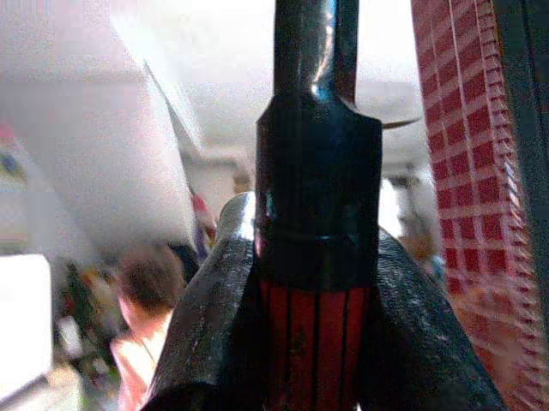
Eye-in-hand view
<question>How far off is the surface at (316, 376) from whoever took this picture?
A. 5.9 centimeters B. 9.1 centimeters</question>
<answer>A. 5.9 centimeters</answer>
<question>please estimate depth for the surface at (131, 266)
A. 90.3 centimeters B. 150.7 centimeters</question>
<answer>A. 90.3 centimeters</answer>
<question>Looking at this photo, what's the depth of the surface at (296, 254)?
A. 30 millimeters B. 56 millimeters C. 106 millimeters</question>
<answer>B. 56 millimeters</answer>
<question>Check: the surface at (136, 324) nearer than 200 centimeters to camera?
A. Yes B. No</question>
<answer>A. Yes</answer>
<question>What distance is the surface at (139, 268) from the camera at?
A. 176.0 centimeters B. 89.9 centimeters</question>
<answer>B. 89.9 centimeters</answer>
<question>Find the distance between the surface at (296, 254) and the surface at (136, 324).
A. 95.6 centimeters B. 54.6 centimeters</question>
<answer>A. 95.6 centimeters</answer>
